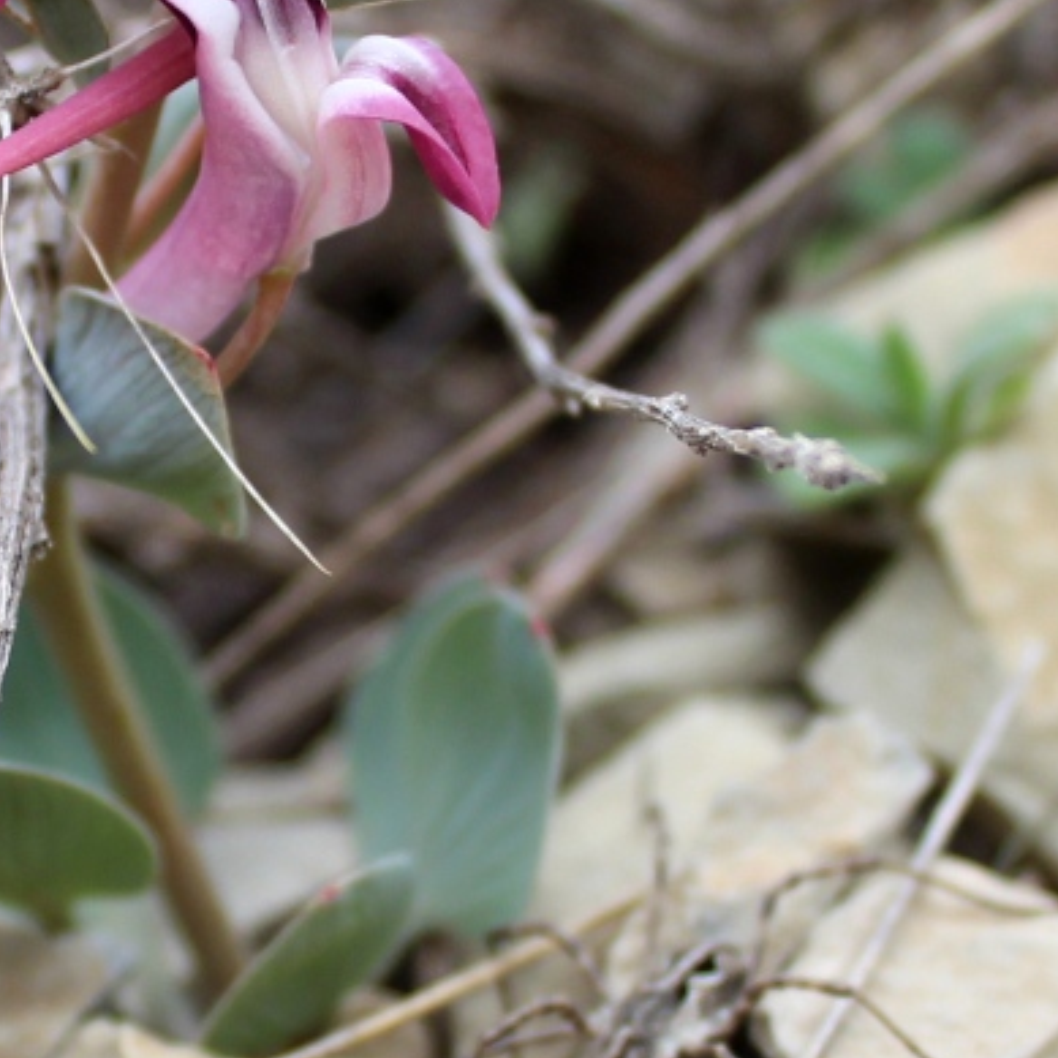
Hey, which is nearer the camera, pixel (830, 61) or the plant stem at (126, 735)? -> the plant stem at (126, 735)
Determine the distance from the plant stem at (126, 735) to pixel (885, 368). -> about 60mm
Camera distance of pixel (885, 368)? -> about 185mm
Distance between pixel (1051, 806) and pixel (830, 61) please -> about 82mm
